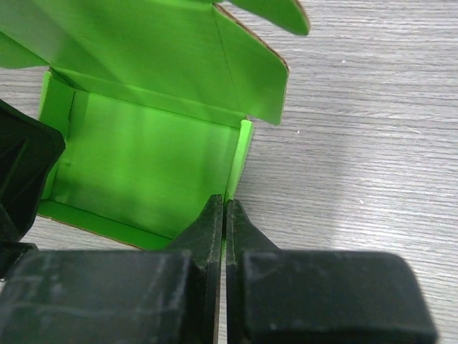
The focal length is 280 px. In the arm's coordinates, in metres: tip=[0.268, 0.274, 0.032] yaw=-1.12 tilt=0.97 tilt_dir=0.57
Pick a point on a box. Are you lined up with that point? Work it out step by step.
Box: pixel (153, 84)
Going straight down, the gripper lands at: (230, 204)
Error right in the image ≈ -0.033 m
Error up in the image ≈ 0.060 m
Image right, in the arm's axes = (cos(yaw), sin(yaw)) = (cos(-1.12), sin(-1.12)) = (0.436, -0.900)
Image up, in the arm's axes = (-sin(yaw), cos(yaw)) = (0.900, 0.436)
Move = error right × image right + error up × image up = -0.033 × (0.436, -0.900) + 0.060 × (0.900, 0.436) = (0.040, 0.056) m
New position = tip + move = (0.268, 0.274) + (0.040, 0.056) = (0.308, 0.330) m
Length of the move = √(0.040² + 0.056²) = 0.069 m
Lined up (within 0.02 m)? 0.069 ≥ 0.02, so no
